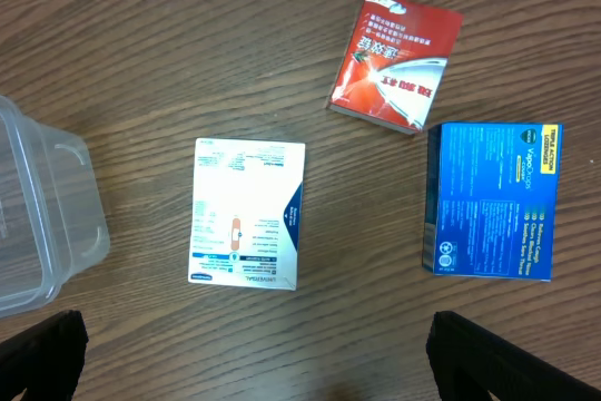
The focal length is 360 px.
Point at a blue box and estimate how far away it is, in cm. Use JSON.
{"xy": [493, 160], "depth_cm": 25.6}
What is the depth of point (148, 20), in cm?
30.3
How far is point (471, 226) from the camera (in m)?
0.26
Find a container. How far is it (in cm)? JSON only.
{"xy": [3, 233], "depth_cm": 32.1}
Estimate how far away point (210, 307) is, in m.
0.31
